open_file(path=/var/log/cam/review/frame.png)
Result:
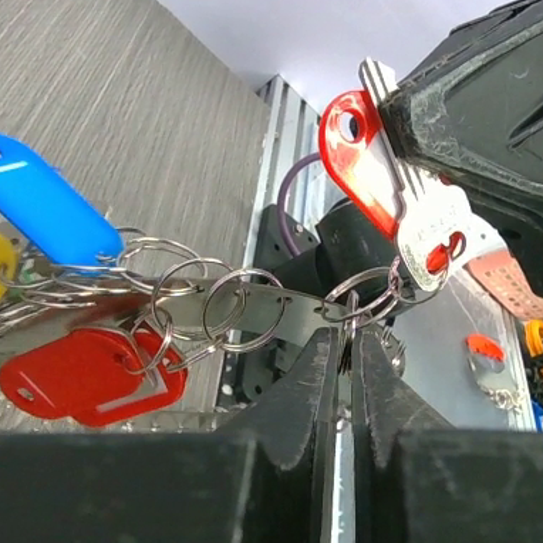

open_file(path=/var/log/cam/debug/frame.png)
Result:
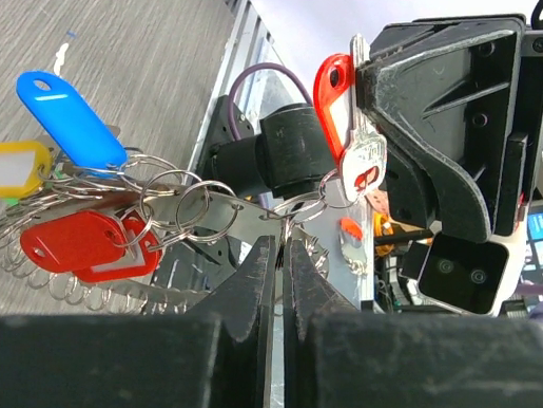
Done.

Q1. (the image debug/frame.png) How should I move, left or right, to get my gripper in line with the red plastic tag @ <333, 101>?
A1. With respect to the fingers, the red plastic tag @ <333, 101> is located on the right.

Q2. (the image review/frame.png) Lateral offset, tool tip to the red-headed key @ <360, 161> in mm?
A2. The off-center distance of the red-headed key @ <360, 161> from the gripper centerline is 5 mm to the right.

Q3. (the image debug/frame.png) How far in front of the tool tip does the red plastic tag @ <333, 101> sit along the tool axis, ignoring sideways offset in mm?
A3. Along the tool axis, the red plastic tag @ <333, 101> sits beyond the tool tip by 19 mm.

